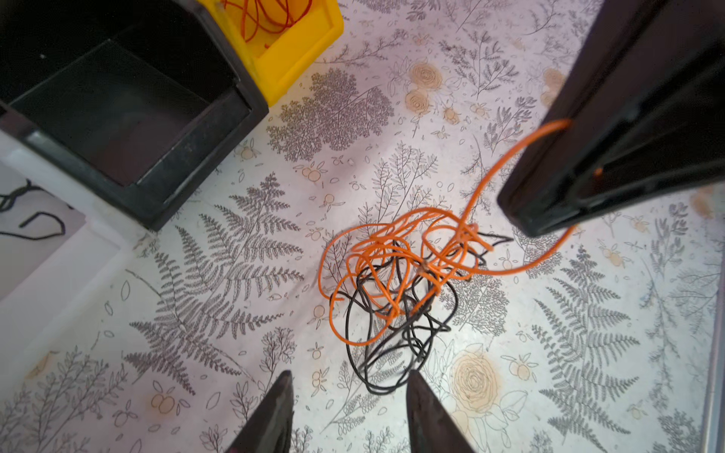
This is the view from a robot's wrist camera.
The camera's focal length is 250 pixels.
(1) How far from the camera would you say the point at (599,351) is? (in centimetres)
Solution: 21.6 cm.
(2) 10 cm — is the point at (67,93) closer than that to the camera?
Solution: No.
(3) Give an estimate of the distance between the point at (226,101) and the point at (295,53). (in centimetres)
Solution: 7.7 cm.
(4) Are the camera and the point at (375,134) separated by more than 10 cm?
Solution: Yes.
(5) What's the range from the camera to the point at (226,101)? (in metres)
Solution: 0.180 m.
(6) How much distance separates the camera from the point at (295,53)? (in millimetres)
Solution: 214 mm.
